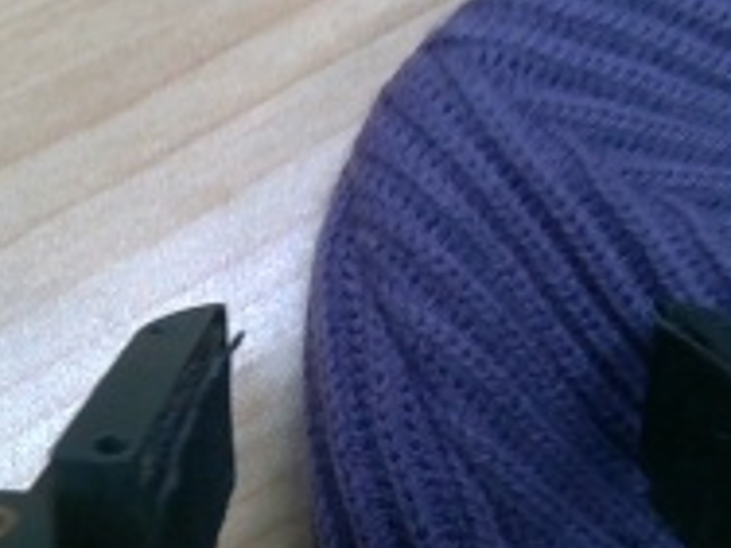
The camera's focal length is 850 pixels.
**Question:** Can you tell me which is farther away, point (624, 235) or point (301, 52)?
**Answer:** Point (301, 52).

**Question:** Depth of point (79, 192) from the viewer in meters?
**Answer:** 0.133 meters.

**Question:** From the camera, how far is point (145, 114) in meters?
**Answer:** 0.136 meters.

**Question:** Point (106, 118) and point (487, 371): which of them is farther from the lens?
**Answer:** Point (106, 118).

